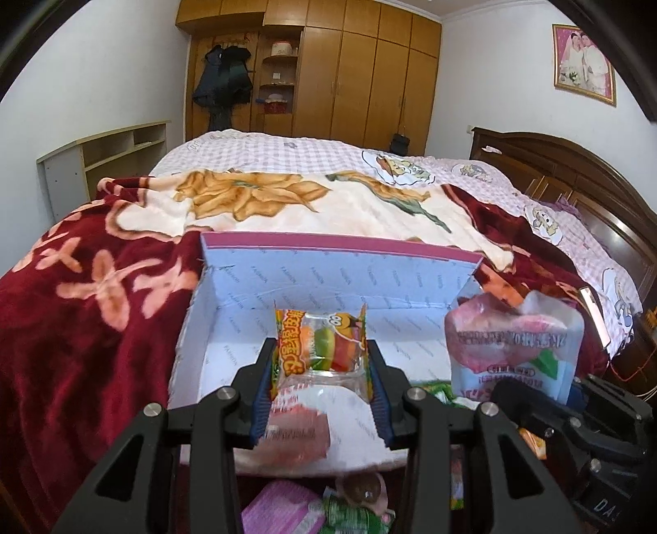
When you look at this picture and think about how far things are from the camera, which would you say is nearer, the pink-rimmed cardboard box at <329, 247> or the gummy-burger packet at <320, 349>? the gummy-burger packet
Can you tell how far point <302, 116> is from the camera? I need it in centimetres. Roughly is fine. Maybe 227 cm.
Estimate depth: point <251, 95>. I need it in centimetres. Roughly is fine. Around 240 cm.
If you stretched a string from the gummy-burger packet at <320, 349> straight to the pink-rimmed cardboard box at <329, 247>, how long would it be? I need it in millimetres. Approximately 123 mm.
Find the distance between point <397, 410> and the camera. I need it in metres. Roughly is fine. That's 0.07 m.
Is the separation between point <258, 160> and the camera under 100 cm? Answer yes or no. Yes
